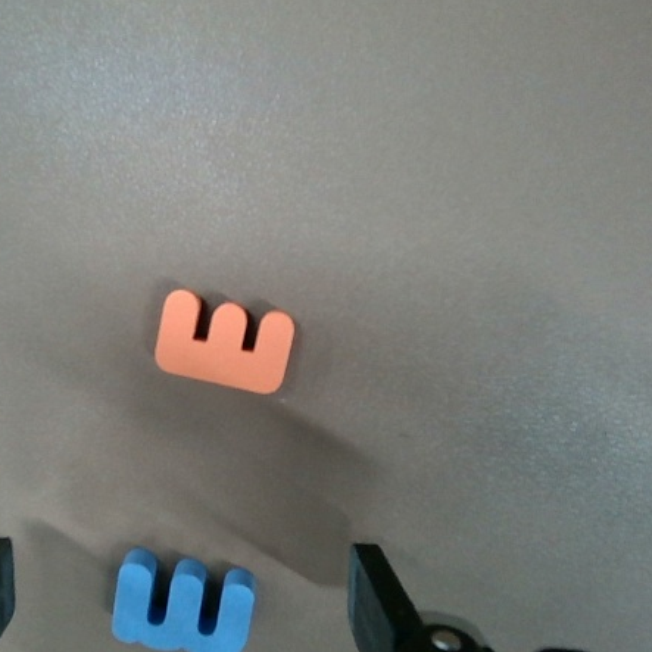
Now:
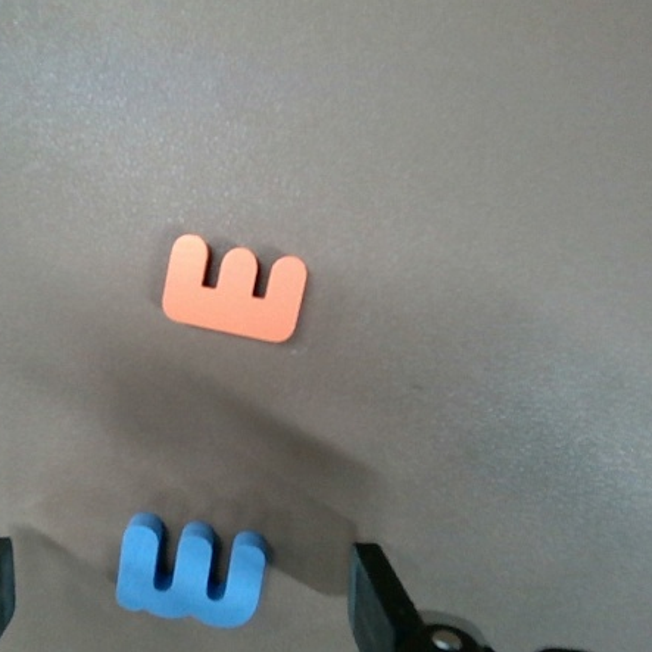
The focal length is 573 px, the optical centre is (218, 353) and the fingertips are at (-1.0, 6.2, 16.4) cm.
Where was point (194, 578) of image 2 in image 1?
[186, 614]
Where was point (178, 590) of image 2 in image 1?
[171, 625]
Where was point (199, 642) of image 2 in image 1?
out of view
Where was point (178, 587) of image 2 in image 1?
[171, 623]
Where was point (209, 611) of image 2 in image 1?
[201, 645]
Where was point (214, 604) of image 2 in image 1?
[205, 639]
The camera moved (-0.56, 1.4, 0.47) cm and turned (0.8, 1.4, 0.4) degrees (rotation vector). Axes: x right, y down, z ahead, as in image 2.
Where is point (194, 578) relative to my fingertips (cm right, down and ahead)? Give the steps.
Match in image 1: (186, 614)
Lens distortion: small
With the camera's turn undone = (186, 614) rotated by (-0.8, -1.4, -0.4) degrees = (174, 624)
Disparity in y = 624 − 578 = 46 px
Pixels from centre = 624 − 353 = 271 px
Depth = (focal length × move down − pixels from centre × move ahead) / disparity = (573 × 1.4 − 271 × 0.47) / 46 = (802.2 − 127.37) / 46 = 674.83 / 46 = 14.7 cm
Right of the camera = (x − centre x) × depth / focal length = (194 − 218) × 14.7 / 573 = -0.6 cm
Down from the camera = (y − centre y) × depth / focal length = (578 − 353) × 14.7 / 573 = 5.8 cm
From the fingertips = (right, down, depth) − fingertips = (-0.6, 5.8, 14.7) − (-1.0, 6.2, 16.4) = (0.4, -0.4, -1.7) cm
Is that point where the fingertips would close? yes
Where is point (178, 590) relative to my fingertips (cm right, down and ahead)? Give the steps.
Match in image 1: (171, 625)
Lens distortion: small
With the camera's turn undone = (171, 625) rotated by (-0.8, -1.4, -0.4) degrees = (158, 636)
Disparity in y = 636 − 590 = 46 px
Pixels from centre = 636 − 353 = 283 px
Depth = (focal length × move down − pixels from centre × move ahead) / disparity = (573 × 1.4 − 283 × 0.47) / 46 = (802.2 − 133.01) / 46 = 669.19 / 46 = 14.5 cm
Right of the camera = (x − centre x) × depth / focal length = (178 − 218) × 14.5 / 573 = -1.0 cm
Down from the camera = (y − centre y) × depth / focal length = (590 − 353) × 14.5 / 573 = 6.0 cm
From the fingertips = (right, down, depth) − fingertips = (-1.0, 6.0, 14.5) − (-1.0, 6.2, 16.4) = (0.0, -0.2, -1.9) cm
Is that point where the fingertips would close? yes
